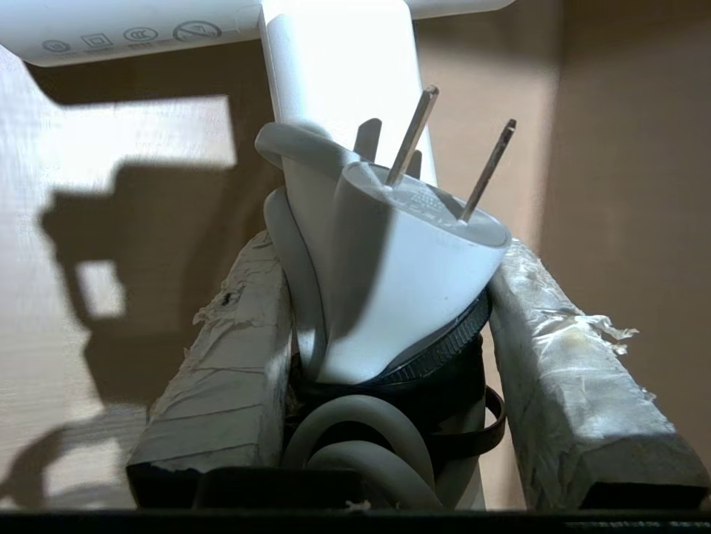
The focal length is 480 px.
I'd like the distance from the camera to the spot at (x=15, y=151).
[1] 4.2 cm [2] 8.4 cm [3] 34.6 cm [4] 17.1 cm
[3] 34.6 cm
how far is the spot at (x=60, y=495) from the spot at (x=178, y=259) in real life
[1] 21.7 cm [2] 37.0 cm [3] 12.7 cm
[1] 21.7 cm
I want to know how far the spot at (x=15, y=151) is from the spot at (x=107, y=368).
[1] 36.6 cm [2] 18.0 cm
[2] 18.0 cm
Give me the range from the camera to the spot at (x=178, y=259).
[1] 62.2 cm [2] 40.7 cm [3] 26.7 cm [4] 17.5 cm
[2] 40.7 cm
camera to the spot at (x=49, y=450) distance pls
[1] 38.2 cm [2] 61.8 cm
[1] 38.2 cm
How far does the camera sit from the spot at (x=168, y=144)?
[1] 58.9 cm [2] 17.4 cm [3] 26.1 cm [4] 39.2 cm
[4] 39.2 cm
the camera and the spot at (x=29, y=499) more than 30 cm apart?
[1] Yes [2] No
[1] Yes
